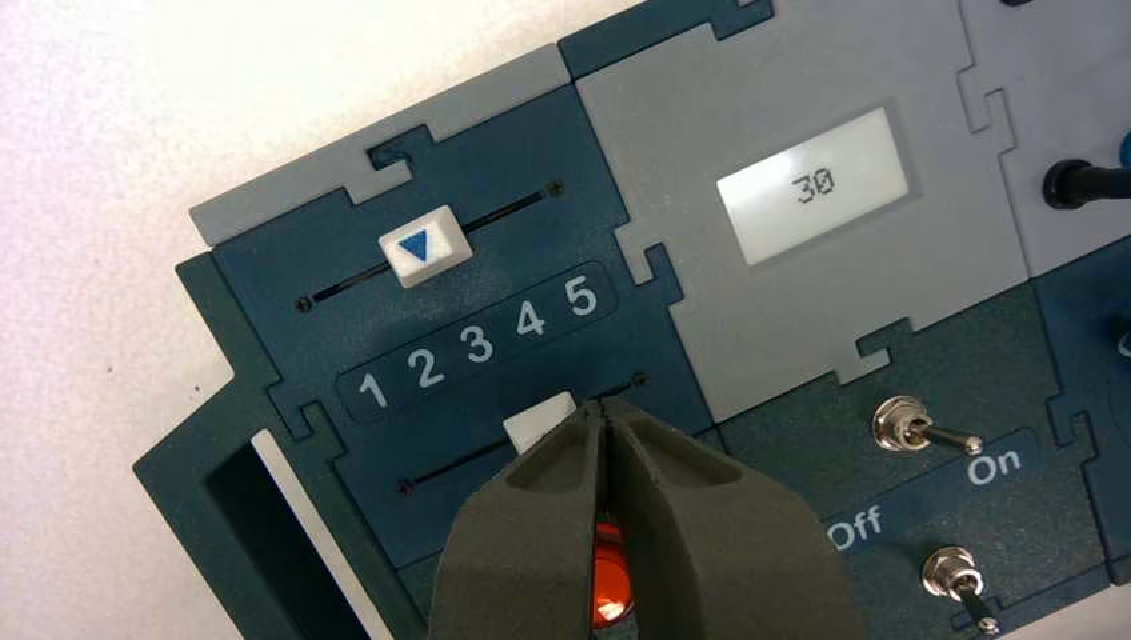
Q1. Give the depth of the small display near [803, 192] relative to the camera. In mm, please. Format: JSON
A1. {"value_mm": 154}

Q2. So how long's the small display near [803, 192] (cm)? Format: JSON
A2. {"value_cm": 4.9}

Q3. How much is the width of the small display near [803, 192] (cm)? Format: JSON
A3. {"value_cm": 2.4}

